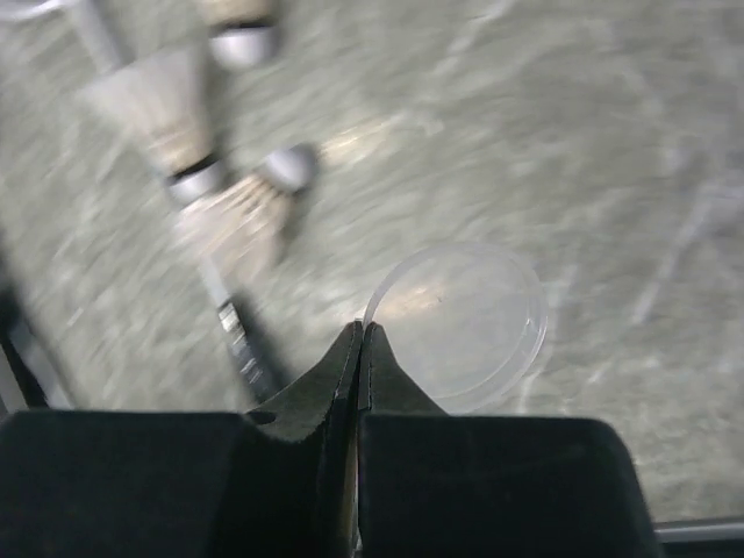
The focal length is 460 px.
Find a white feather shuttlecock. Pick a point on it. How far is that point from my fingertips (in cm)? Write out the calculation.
Where the fingertips would meet: pixel (364, 333), depth ≈ 14.9 cm
White feather shuttlecock: pixel (230, 227), depth ≈ 26.5 cm
Ahead = object depth - fingertip depth = 26.5 - 14.9 = 11.6 cm
Right of the fingertips ≈ -8.2 cm
Down from the fingertips ≈ -4.7 cm
Total distance = √(ahead² + right² + down²) = √(11.6² + (-8.2)² + (-4.7)²) = 15.0 cm
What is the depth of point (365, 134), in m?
0.26
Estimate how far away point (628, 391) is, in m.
0.27
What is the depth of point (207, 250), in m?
0.28
